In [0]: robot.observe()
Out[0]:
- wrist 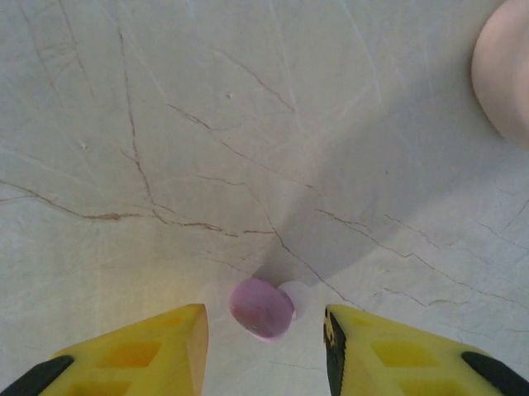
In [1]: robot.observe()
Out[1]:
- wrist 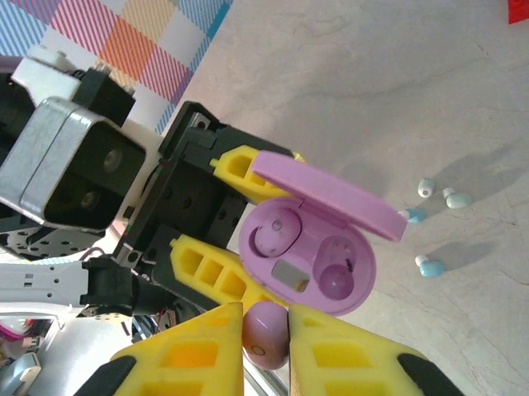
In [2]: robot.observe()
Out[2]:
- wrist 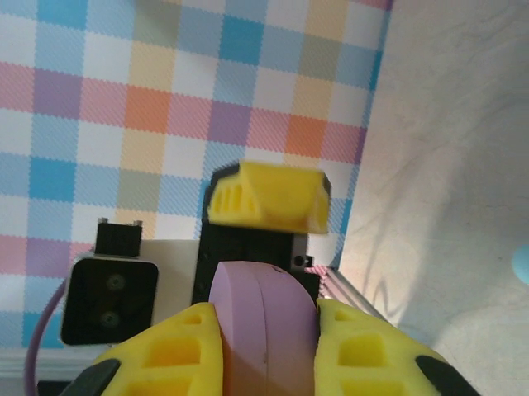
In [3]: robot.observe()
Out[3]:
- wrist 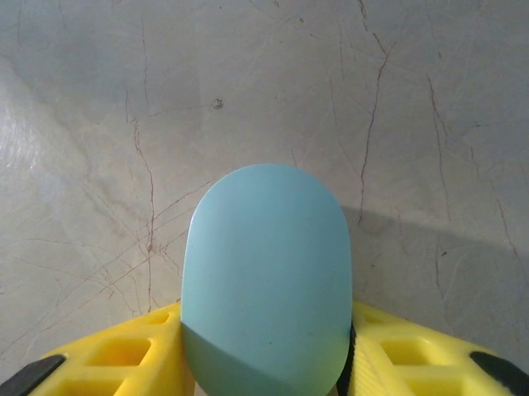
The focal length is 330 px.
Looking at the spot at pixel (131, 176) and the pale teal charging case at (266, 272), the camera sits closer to the pale teal charging case at (266, 272).
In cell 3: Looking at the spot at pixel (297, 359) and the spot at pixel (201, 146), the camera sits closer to the spot at pixel (297, 359).
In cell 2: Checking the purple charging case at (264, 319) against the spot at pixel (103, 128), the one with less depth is the purple charging case at (264, 319).
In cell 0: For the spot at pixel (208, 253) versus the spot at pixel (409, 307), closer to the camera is the spot at pixel (208, 253).
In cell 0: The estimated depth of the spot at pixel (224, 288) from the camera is 10 centimeters.
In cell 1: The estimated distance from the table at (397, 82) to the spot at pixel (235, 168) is 34 centimeters.
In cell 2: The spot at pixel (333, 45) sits 72 centimeters from the camera.
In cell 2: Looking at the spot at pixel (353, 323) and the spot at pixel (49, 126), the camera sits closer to the spot at pixel (353, 323).
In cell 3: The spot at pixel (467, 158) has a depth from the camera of 10 centimeters.
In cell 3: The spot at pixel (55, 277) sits 11 centimeters from the camera.
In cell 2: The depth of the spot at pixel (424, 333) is 46 centimeters.
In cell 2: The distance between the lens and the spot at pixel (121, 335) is 16 centimeters.
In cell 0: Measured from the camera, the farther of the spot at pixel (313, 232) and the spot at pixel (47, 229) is the spot at pixel (313, 232).
